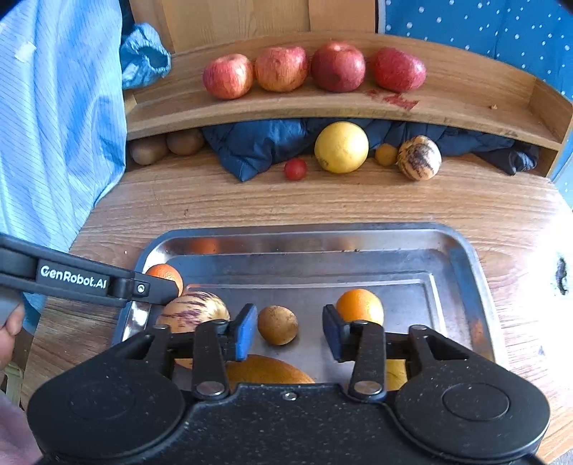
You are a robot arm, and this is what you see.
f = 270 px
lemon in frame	Yes
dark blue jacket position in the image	column 251, row 147
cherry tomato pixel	column 295, row 169
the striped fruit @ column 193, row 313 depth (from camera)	6.0 inches
